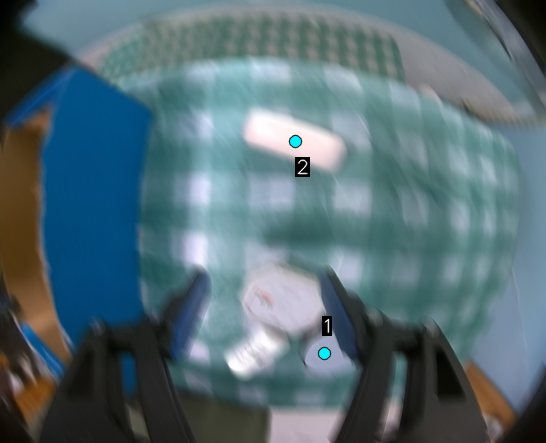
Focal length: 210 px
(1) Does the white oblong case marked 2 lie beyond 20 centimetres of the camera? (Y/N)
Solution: N
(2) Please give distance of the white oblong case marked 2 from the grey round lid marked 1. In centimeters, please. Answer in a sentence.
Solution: As the crow flies, the white oblong case marked 2 to the grey round lid marked 1 is 16.7 centimetres.
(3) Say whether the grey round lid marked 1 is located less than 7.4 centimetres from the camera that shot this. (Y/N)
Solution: N
